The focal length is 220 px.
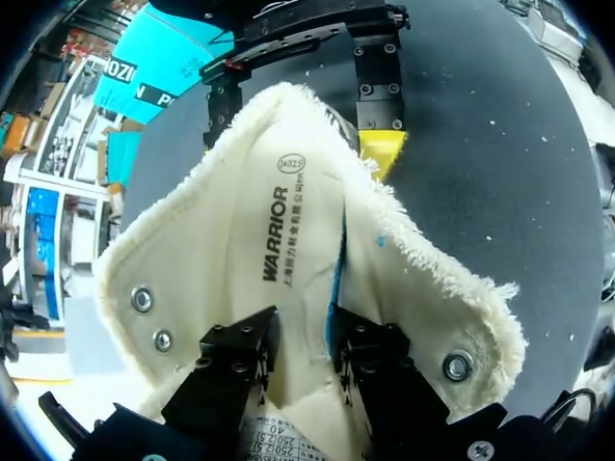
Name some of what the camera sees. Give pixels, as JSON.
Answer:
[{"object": "labelled tongue", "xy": [296, 433]}]

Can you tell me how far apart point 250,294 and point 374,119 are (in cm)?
10.4

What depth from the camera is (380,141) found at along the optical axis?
3.33 inches

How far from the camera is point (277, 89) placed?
0.10 meters

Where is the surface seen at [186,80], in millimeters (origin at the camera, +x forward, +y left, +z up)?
(236, 181, 227)

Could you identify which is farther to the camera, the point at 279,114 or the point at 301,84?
the point at 301,84

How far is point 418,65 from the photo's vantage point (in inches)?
4.32

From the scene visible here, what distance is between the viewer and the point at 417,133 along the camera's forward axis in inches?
4.29

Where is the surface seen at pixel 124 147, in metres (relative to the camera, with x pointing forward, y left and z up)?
(0.817, 0.993, 0.452)

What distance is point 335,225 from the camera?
10.4 cm

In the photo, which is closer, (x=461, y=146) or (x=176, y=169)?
(x=461, y=146)

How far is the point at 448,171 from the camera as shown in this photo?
3.93 inches

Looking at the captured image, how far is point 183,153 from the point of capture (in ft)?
0.68

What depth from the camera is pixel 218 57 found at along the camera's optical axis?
0.11 meters

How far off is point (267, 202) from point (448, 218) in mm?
97

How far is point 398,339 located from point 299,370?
5.6 centimetres

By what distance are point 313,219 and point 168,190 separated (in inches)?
7.59

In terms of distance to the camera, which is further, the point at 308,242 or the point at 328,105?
the point at 328,105
